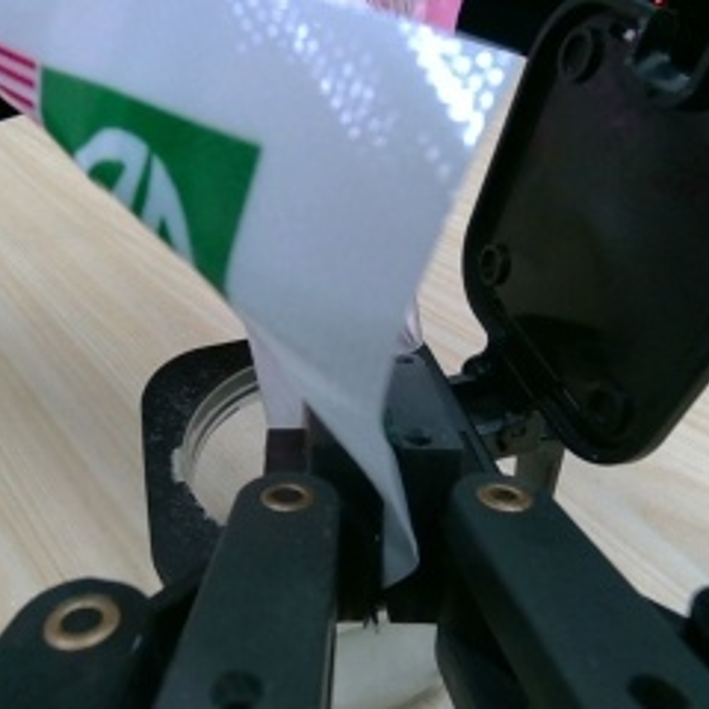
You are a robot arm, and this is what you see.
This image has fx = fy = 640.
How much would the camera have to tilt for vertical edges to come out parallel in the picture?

Approx. 43°.

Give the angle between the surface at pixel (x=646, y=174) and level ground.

Approx. 81°.

